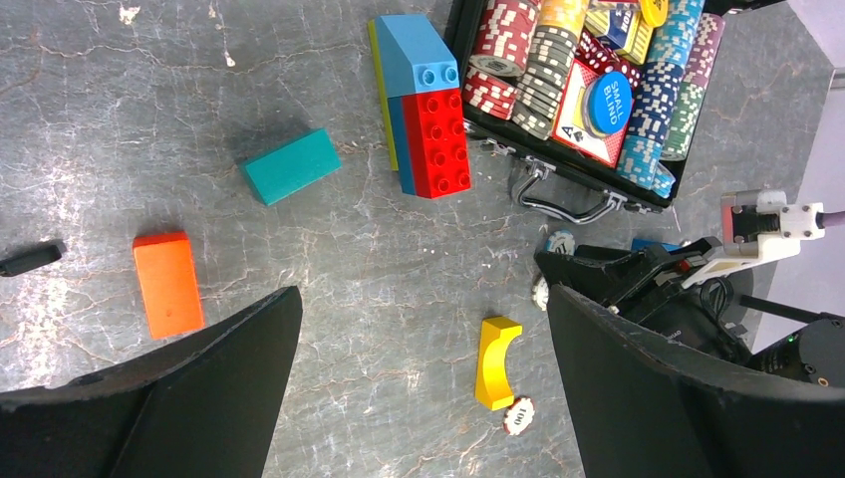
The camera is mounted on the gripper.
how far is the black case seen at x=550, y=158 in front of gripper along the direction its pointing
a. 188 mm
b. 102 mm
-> a
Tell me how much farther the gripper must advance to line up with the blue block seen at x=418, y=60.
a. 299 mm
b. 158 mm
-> b
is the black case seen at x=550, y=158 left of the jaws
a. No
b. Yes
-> a
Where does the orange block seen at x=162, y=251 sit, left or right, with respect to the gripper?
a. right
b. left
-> b
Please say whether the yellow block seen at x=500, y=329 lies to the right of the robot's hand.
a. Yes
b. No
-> a
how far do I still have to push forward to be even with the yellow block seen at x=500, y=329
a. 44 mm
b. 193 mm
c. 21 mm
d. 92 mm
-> d
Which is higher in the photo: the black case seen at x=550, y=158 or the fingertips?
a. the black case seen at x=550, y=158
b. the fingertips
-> a
